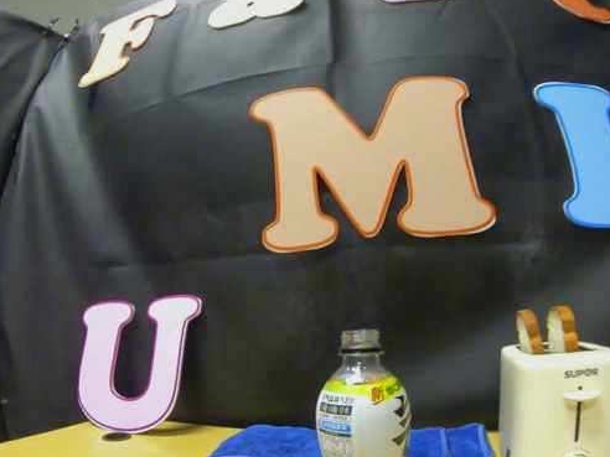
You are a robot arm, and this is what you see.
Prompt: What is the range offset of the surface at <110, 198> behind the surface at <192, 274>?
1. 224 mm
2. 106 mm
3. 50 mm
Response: 2

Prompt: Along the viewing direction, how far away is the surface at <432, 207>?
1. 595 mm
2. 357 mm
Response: 1

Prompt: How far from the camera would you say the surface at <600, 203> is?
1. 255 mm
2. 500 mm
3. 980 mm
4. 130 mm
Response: 2

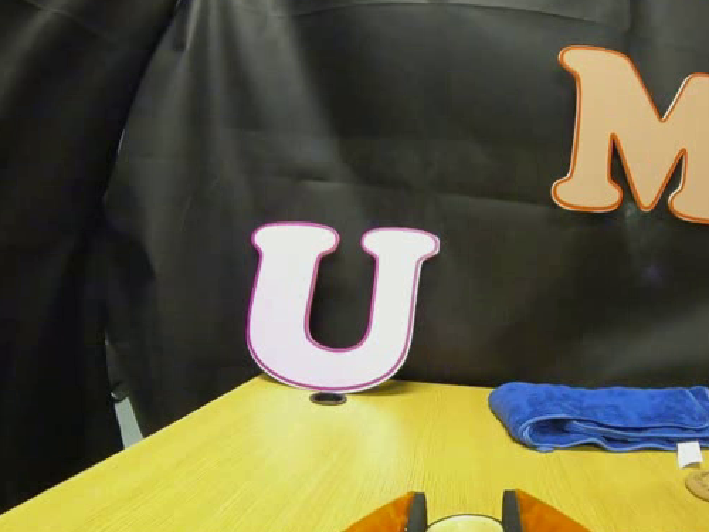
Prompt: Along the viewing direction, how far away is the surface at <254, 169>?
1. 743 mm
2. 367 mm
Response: 1

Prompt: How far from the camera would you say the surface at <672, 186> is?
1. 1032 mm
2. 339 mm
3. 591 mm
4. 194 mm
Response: 3

